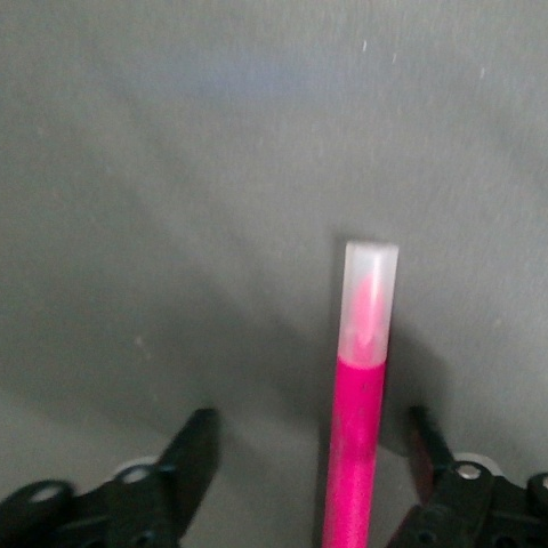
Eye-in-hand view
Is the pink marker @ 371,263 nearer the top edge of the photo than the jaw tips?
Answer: yes
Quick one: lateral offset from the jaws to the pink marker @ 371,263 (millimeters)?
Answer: 20 right
